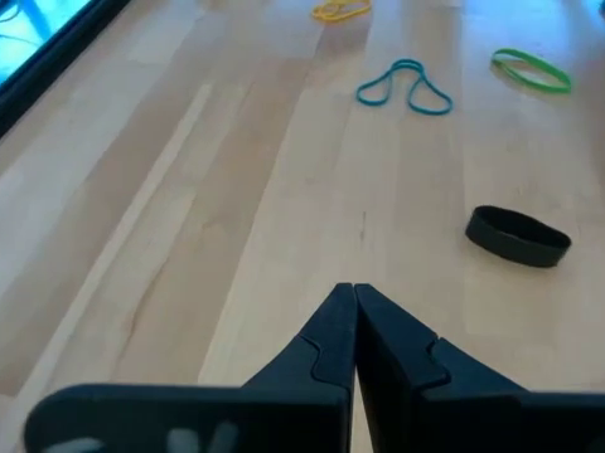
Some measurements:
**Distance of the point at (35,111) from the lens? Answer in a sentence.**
Its depth is about 36 cm.

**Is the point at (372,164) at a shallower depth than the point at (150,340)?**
No

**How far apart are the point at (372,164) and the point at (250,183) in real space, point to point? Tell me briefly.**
Around 9 cm, point to point.

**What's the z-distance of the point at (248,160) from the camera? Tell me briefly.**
Around 32 cm.

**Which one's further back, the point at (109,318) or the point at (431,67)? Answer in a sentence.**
That's the point at (431,67).

